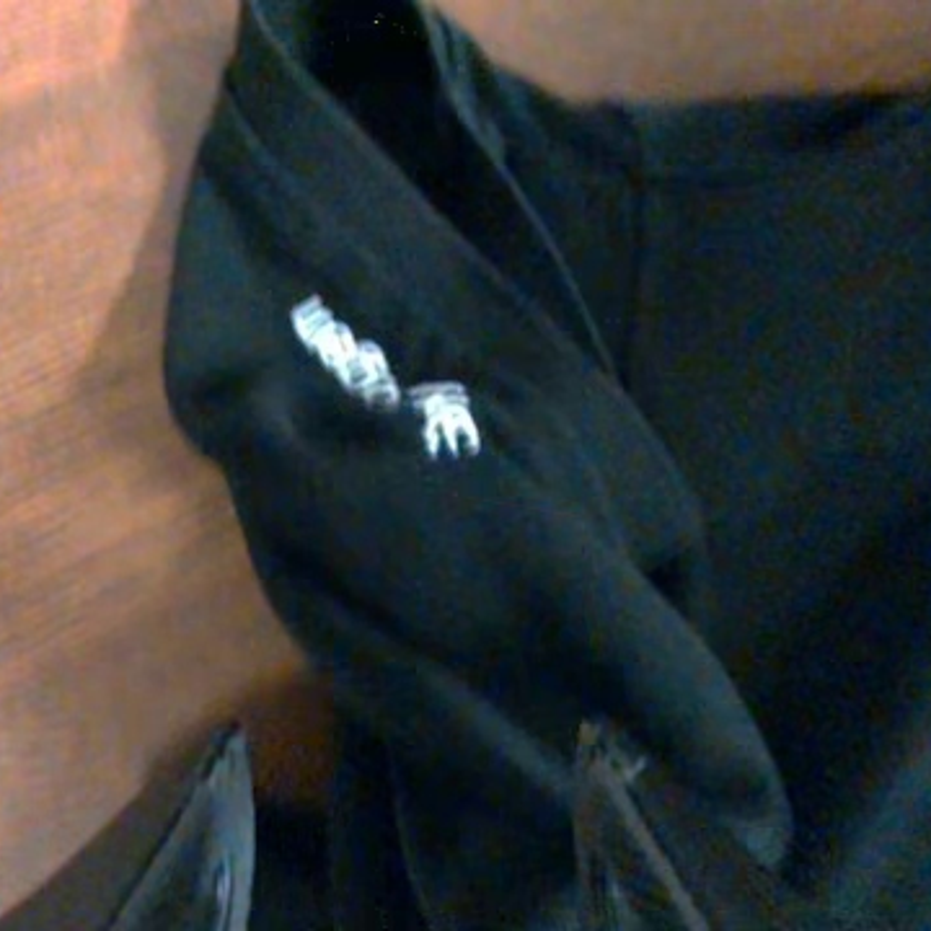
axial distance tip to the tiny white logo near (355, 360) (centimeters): 8.1
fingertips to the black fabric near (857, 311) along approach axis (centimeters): 12.5
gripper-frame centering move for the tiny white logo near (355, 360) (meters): 0.011 to the left, then 0.020 up
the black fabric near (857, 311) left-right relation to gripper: right
